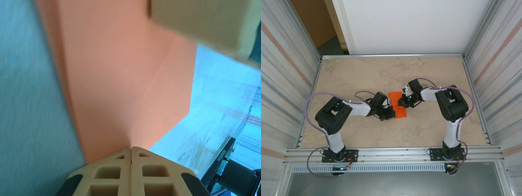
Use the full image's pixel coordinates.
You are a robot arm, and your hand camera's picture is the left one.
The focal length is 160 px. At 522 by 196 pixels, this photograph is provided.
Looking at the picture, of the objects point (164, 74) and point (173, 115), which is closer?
point (164, 74)

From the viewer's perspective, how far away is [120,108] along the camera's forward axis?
0.248ft

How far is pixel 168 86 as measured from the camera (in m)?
0.101

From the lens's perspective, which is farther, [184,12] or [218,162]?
[218,162]

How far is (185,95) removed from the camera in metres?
0.123

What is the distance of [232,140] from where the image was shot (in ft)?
1.329

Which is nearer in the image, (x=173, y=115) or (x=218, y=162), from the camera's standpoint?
(x=173, y=115)

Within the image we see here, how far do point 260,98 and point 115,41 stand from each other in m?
0.645

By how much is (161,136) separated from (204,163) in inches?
8.24

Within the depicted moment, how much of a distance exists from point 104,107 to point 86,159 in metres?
0.025

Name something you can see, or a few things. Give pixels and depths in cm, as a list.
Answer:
- sheet (118, 81): 6.9 cm

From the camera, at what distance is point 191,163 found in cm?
20.9

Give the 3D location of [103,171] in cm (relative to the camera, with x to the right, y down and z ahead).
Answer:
(-1.2, 3.4, 7.2)

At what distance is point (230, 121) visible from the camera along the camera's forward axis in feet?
1.050

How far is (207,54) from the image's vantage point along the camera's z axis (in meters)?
0.127

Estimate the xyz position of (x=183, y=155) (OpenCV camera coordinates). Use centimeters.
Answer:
(5.9, 6.3, 17.0)

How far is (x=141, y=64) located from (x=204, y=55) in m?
0.074

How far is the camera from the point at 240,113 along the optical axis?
0.381 m
